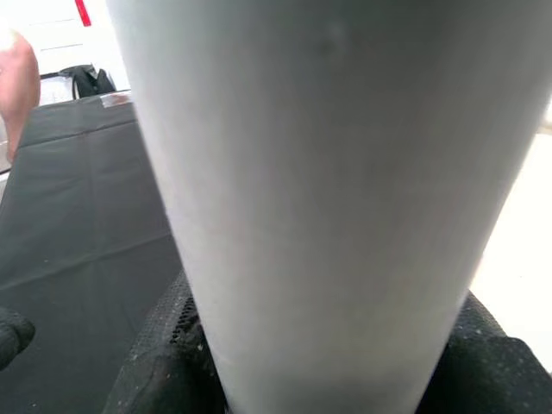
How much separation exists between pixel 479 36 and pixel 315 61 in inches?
0.61

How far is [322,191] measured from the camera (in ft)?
0.135

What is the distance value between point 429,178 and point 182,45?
0.101ft

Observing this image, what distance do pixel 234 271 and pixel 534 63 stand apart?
4.3 centimetres

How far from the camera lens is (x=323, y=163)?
3.9 cm

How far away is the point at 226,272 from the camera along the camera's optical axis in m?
0.051

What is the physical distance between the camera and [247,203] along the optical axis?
4.3cm

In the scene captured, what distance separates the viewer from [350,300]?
5.0cm

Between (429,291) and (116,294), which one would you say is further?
(116,294)

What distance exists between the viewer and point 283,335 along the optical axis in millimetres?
55

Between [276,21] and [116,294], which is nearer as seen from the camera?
[276,21]

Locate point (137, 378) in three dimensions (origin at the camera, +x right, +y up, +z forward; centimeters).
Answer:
(-2.3, -2.8, 5.6)

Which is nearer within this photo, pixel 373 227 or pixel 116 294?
pixel 373 227

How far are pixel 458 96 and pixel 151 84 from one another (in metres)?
0.034

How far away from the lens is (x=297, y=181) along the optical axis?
0.041m

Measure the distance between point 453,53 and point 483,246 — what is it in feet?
0.100

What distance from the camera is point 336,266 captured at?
1.84 inches

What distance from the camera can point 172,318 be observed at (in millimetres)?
64

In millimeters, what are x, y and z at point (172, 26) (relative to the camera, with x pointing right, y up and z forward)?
(-11, 18, 35)

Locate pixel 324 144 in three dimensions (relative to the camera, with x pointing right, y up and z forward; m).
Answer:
(0.005, 0.007, 0.038)
